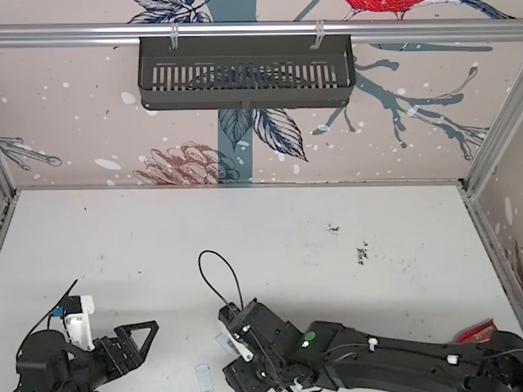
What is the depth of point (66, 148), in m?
1.222
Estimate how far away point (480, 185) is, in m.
1.245
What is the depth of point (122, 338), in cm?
73.6
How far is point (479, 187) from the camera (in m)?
1.257
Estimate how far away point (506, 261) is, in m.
1.137
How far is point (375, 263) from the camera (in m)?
1.095
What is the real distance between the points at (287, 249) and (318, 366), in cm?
52.8
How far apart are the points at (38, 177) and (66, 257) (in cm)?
29.4
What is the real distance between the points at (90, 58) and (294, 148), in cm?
52.5
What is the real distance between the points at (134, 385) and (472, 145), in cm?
97.1
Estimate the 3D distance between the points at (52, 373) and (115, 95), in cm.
67.4
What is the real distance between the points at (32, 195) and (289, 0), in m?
0.783
